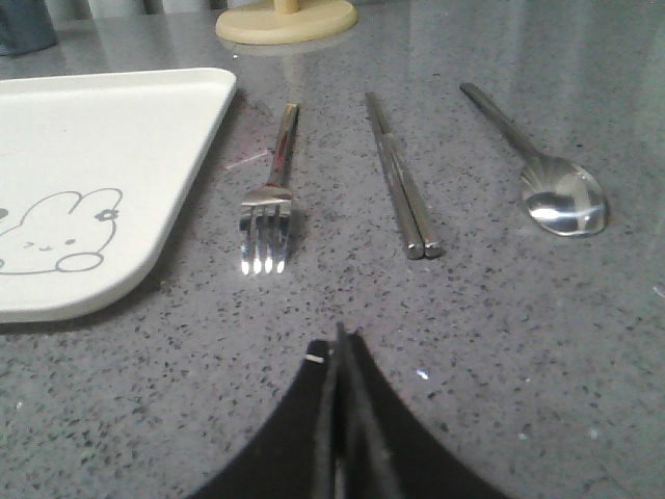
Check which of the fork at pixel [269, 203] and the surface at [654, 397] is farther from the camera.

fork at pixel [269, 203]

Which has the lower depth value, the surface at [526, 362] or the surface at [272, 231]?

surface at [526, 362]

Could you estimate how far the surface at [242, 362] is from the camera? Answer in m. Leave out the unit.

0.177

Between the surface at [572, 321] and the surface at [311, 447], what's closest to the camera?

surface at [311, 447]

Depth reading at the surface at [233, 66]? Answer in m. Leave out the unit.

0.447

